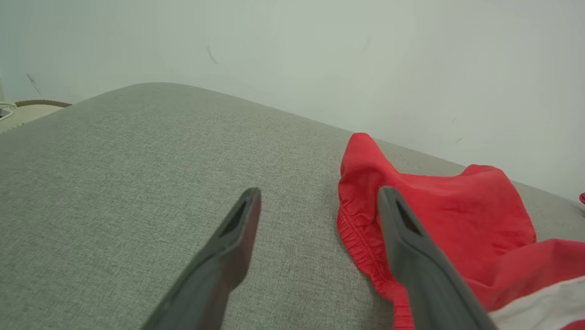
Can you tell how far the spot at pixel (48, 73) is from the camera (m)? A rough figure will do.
about 0.69 meters
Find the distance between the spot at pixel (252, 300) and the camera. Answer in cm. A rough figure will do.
about 19 centimeters
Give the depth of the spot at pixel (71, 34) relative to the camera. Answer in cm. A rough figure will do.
about 64 centimeters
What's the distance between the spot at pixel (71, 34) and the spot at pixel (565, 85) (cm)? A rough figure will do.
about 101 centimeters
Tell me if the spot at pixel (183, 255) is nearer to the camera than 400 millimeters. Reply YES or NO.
YES
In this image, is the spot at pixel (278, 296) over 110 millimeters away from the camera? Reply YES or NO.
YES
